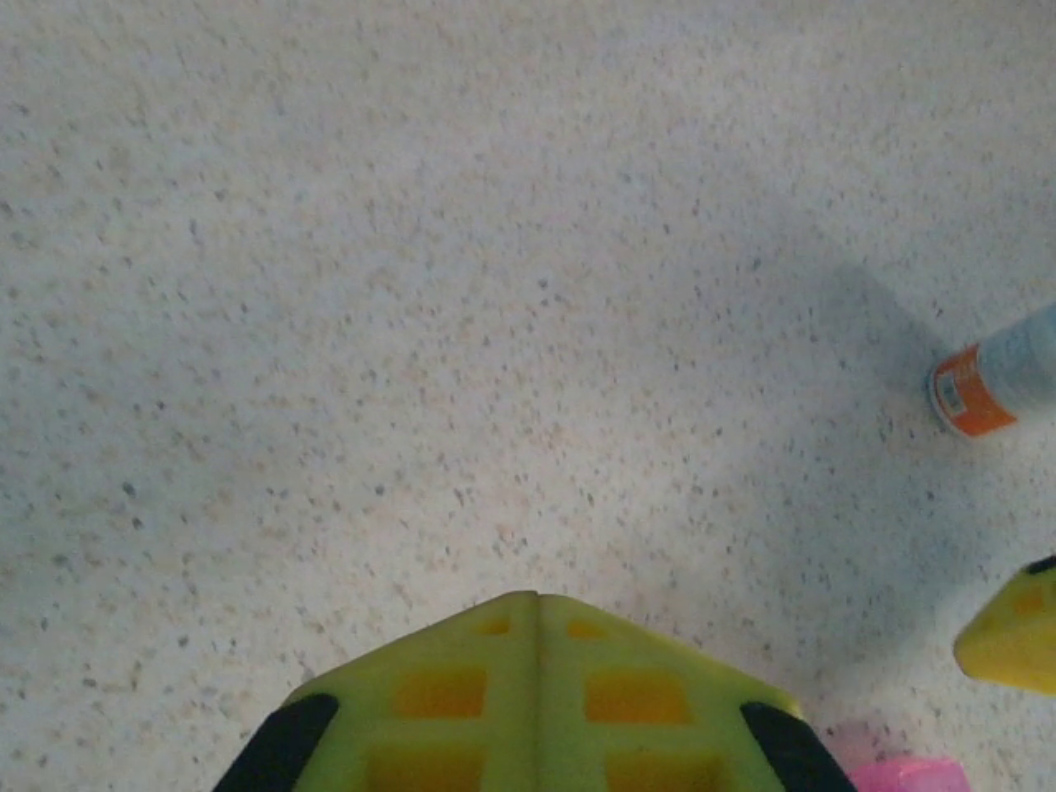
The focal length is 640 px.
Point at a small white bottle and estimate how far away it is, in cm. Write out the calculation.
Pixel: (999, 383)
Edges: (986, 339), (1025, 417)
Size in pixels = √((1025 - 986)² + (417 - 339)²) = 87 px
Physical size ≈ 3.6 cm
Depth = focal length · physical size / size in pixels = 640 · 3.6 / 87 = 26.5 cm
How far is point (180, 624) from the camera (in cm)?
19.6
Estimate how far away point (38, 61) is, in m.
0.259
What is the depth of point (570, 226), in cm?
28.9
